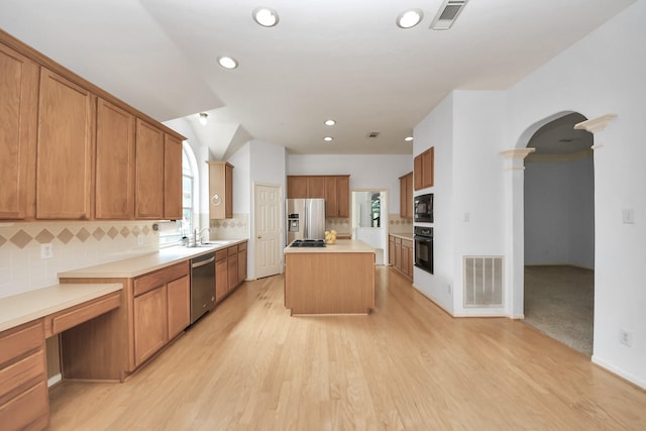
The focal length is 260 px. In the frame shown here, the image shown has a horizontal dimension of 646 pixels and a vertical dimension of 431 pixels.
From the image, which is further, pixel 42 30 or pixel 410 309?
pixel 410 309

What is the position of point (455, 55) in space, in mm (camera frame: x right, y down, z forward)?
(1288, -1558, 2516)

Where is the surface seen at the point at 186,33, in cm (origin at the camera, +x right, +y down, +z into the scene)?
(-115, -153, 219)

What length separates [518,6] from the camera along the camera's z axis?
1921 millimetres

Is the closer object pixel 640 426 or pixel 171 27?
pixel 640 426

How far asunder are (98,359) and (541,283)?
254 inches

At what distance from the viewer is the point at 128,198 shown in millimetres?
2338

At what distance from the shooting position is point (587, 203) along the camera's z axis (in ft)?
20.2

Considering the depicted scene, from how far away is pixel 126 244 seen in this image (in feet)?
9.13

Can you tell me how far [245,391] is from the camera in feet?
6.30

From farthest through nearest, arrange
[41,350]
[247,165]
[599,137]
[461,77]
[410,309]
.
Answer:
1. [247,165]
2. [410,309]
3. [461,77]
4. [599,137]
5. [41,350]

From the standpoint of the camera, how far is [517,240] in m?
3.20

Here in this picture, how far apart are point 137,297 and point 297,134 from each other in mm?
3756

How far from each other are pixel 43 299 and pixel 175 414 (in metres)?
1.11

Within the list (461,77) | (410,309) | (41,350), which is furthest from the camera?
(410,309)

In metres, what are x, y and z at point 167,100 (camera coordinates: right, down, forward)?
(-1.84, -1.36, 3.05)

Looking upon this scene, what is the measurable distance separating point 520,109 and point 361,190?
3.75 meters

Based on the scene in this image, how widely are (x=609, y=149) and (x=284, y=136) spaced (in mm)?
4402

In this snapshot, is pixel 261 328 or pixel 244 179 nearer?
pixel 261 328

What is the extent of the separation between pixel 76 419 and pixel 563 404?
3.22m

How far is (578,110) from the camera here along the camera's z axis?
2.37 m

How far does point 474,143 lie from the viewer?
329 cm

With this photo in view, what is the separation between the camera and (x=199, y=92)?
10.3ft
